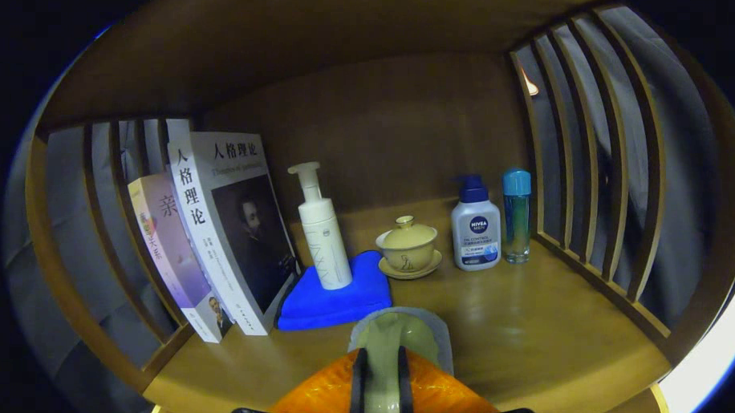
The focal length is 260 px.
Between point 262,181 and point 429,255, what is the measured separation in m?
0.262

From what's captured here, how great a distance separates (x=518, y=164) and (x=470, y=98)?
13.8 centimetres

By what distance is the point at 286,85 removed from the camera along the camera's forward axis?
0.371 metres

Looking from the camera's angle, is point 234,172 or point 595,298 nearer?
point 595,298

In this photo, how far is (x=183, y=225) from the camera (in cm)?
25.4

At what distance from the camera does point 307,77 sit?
365mm

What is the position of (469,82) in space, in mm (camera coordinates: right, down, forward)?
(145, -225, 339)

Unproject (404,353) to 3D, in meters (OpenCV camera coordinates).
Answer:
(0.017, 0.083, 0.110)

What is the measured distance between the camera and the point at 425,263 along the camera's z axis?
32.7 cm

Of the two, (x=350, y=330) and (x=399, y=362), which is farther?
(x=350, y=330)

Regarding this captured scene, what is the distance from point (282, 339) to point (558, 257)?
38.5cm

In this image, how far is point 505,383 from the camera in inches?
5.28

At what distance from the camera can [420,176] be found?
38.4 centimetres

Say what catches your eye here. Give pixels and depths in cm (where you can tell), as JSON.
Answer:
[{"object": "pale ceramic cup", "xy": [394, 337]}, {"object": "blue cloth", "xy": [334, 301], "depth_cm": 27.6}, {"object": "bench", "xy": [550, 333], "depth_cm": 17.0}]

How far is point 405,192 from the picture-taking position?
0.392 m

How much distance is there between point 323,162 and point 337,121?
7.5 centimetres

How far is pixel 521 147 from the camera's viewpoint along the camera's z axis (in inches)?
13.78
